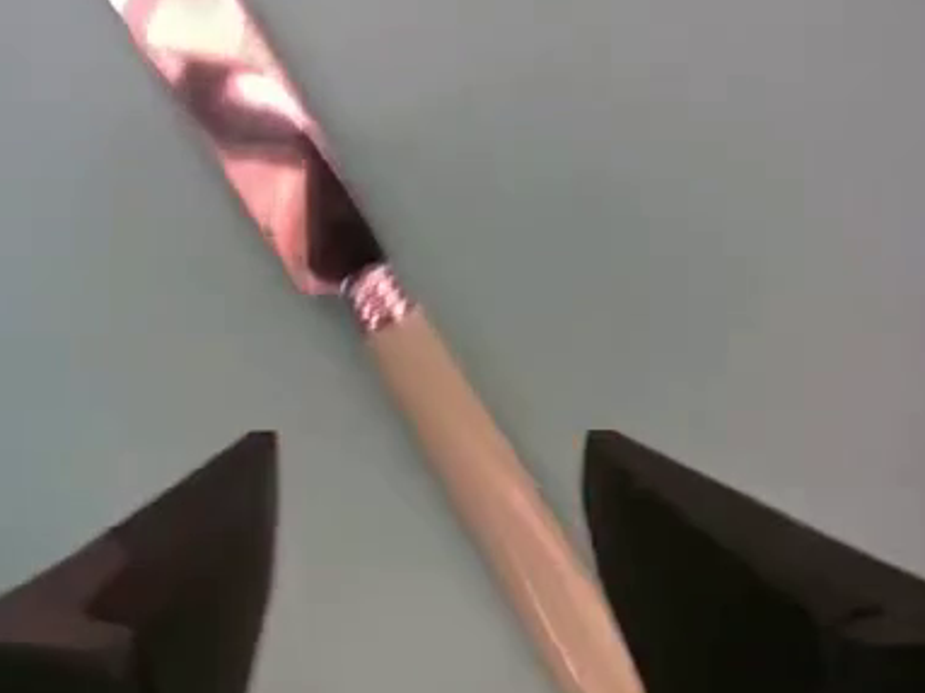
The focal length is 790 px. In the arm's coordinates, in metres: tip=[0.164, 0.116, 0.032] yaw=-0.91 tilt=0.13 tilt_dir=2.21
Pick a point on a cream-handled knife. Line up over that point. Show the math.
Cream-handled knife: at (358, 307)
Where the gripper would land: (461, 351)
Error right in the picture ≈ -0.019 m
Error up in the picture ≈ 0.008 m
Picture right, in the arm's axes = (cos(yaw), sin(yaw)) = (cos(-0.91), sin(-0.91)) = (0.614, -0.790)
Picture up, in the arm's axes = (-sin(yaw), cos(yaw)) = (0.790, 0.614)
Move = error right × picture right + error up × picture up = -0.019 × (0.614, -0.790) + 0.008 × (0.790, 0.614) = (-0.005, 0.020) m
Goal = tip + move = (0.164, 0.116) + (-0.005, 0.020) = (0.159, 0.136) m
Distance to move = √((-0.005)² + 0.020²) = 0.021 m
Lined up already (within 0.02 m)? 0.021 ≥ 0.02, so no
